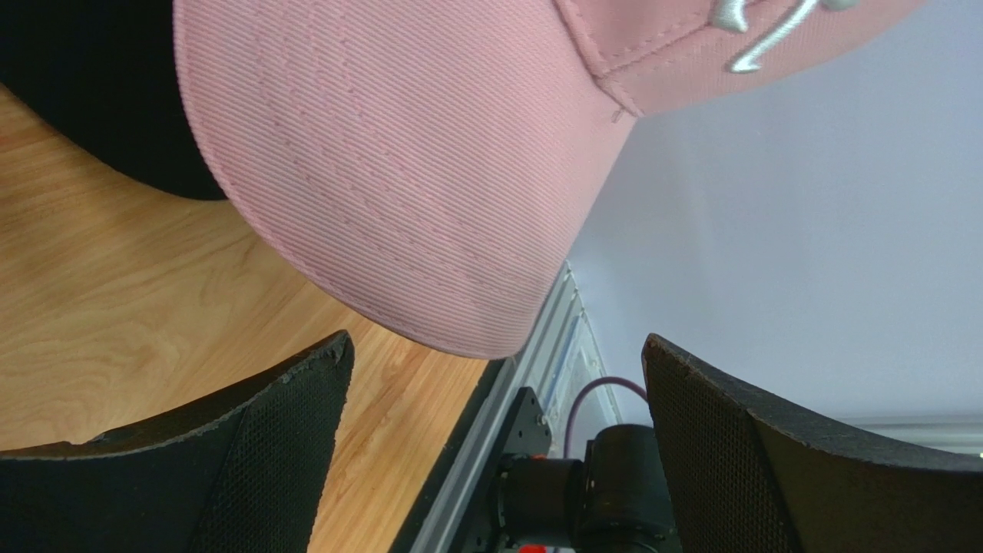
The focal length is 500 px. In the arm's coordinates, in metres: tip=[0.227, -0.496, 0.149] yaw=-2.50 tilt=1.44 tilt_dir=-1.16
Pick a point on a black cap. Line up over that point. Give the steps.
Black cap: at (87, 48)
Spot straight below the gripper: (215, 388)
Offset right in the image ≈ -0.086 m
Offset up in the image ≈ 0.107 m
Image right, in the arm's axes = (cos(yaw), sin(yaw)) = (cos(-2.50), sin(-2.50)) = (-0.801, -0.598)
Image up, in the arm's axes = (-sin(yaw), cos(yaw)) = (0.598, -0.801)
Move = offset right × image right + offset up × image up = -0.086 × (-0.801, -0.598) + 0.107 × (0.598, -0.801) = (0.133, -0.034) m
Target = tip + move = (0.227, -0.496) + (0.133, -0.034) = (0.360, -0.530) m
Distance to move = √(0.133² + (-0.034)²) = 0.137 m
Lined up before the move (within 0.02 m)? 0.137 ≥ 0.02, so no
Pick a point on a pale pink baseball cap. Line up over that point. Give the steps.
Pale pink baseball cap: at (411, 124)
Spot straight below the gripper: (215, 388)
Offset right in the image ≈ -0.050 m (measured in the arm's xy plane; from this camera angle, the point appears right of the landing spot)
Offset up in the image ≈ 0.044 m
Image right, in the arm's axes = (cos(yaw), sin(yaw)) = (cos(-2.50), sin(-2.50)) = (-0.801, -0.598)
Image up, in the arm's axes = (-sin(yaw), cos(yaw)) = (0.598, -0.801)
Move = offset right × image right + offset up × image up = -0.050 × (-0.801, -0.598) + 0.044 × (0.598, -0.801) = (0.066, -0.005) m
Target = tip + move = (0.227, -0.496) + (0.066, -0.005) = (0.293, -0.501) m
Distance to move = √(0.066² + (-0.005)²) = 0.066 m
Lined up before the move (within 0.02 m)? 0.066 ≥ 0.02, so no
